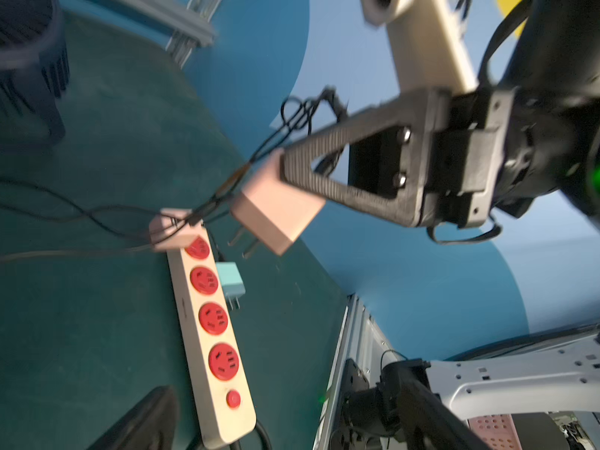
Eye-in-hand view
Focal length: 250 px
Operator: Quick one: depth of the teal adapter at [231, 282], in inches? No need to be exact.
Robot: About 13 in
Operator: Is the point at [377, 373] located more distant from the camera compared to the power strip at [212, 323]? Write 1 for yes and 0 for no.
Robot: 1
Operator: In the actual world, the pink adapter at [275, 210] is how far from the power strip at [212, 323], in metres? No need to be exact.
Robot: About 0.19 m
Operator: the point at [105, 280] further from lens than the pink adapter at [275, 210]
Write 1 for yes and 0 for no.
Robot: 1
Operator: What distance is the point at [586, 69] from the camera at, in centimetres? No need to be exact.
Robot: About 15 cm
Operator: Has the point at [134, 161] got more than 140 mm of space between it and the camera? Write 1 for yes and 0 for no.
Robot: 1
